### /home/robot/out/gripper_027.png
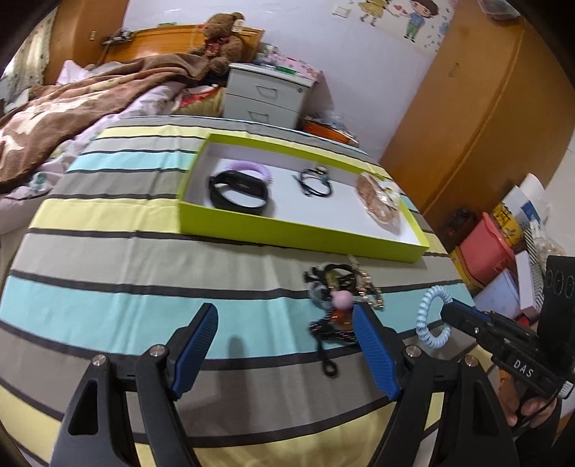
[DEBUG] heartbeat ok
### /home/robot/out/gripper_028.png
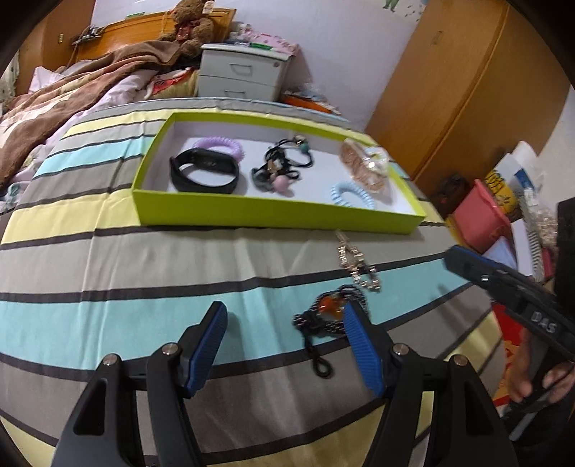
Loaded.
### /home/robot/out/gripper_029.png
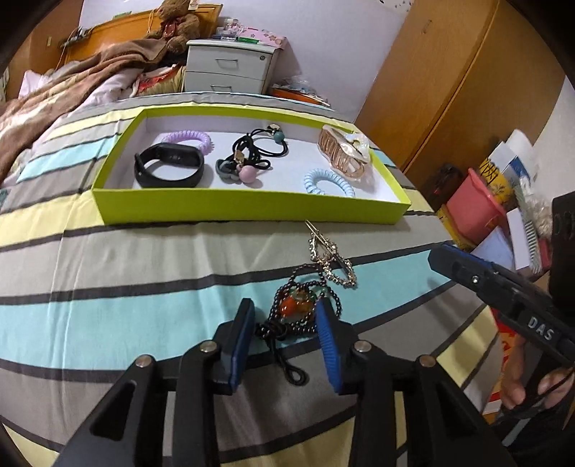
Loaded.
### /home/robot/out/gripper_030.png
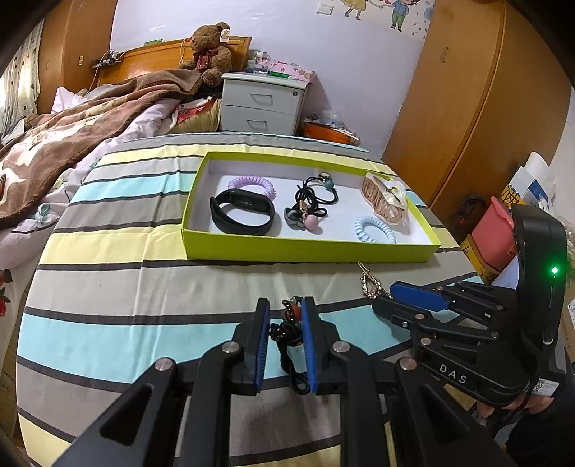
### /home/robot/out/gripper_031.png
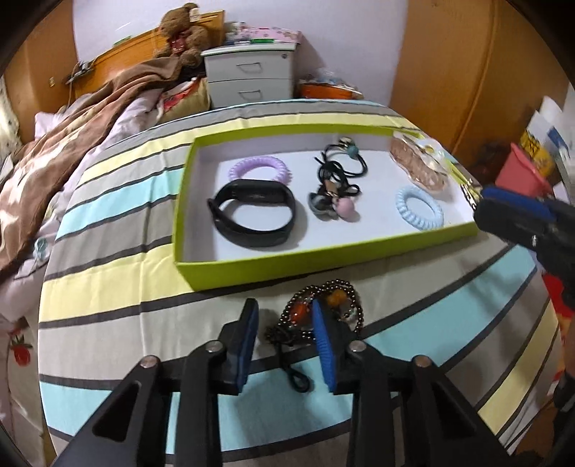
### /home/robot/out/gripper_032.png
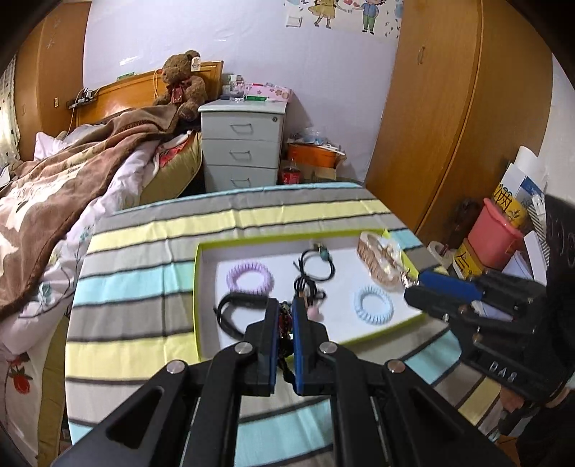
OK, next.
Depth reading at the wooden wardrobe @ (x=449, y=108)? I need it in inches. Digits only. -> 19.9
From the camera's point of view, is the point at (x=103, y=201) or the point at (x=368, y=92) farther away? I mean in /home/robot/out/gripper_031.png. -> point at (x=368, y=92)
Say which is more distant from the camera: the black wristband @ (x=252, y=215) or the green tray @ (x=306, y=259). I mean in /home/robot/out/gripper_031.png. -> black wristband
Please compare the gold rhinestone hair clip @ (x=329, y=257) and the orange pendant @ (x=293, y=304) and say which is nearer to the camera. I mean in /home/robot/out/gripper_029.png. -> orange pendant
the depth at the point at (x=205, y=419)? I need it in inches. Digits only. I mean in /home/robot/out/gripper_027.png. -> 3.7
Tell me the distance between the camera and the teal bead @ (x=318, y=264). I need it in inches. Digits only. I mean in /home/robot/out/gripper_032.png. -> 11.7
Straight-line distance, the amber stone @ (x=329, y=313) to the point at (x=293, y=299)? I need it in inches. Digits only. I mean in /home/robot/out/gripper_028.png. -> 1.0
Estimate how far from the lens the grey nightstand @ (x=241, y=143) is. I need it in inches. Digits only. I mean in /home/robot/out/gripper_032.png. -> 37.3
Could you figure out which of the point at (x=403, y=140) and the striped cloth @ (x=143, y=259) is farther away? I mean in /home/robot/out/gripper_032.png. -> point at (x=403, y=140)
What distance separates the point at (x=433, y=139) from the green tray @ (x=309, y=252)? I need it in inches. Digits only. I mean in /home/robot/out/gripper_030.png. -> 37.1
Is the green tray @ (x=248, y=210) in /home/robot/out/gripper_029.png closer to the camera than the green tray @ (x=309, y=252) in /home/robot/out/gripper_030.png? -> Yes.
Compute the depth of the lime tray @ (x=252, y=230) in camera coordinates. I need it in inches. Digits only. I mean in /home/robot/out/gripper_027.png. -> 7.0
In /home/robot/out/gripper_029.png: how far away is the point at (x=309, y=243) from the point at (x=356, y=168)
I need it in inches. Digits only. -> 4.5
